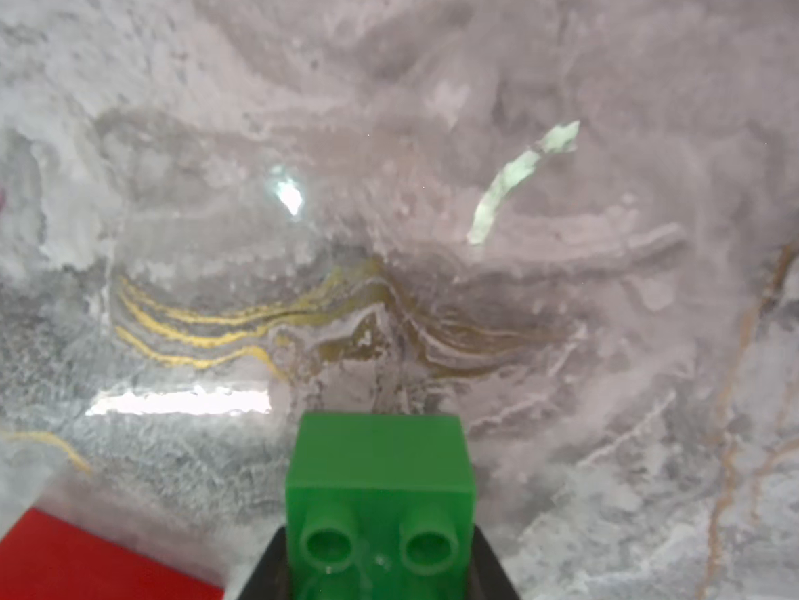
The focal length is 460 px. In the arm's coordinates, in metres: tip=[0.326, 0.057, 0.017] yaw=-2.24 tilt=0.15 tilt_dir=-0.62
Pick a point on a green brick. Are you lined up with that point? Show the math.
Green brick: pixel (380, 476)
Going straight down, the gripper lands at: (375, 552)
Offset right in the picture ≈ 0.000 m
Offset up in the picture ≈ 0.028 m
Picture right, in the arm's axes = (cos(yaw), sin(yaw)) = (cos(-2.24), sin(-2.24)) = (-0.620, -0.784)
Picture up, in the arm's axes = (-sin(yaw), cos(yaw)) = (0.784, -0.620)
Move = offset right · picture right + offset up · picture up = 0.000 · (-0.620, -0.784) + 0.028 · (0.784, -0.620) = (0.022, -0.017) m
New position = tip + move = (0.326, 0.057) + (0.022, -0.017) = (0.348, 0.040) m
Length of the move = √(0.022² + (-0.017)²) = 0.028 m
Lined up (within 0.02 m)? 0.028 ≥ 0.02, so no
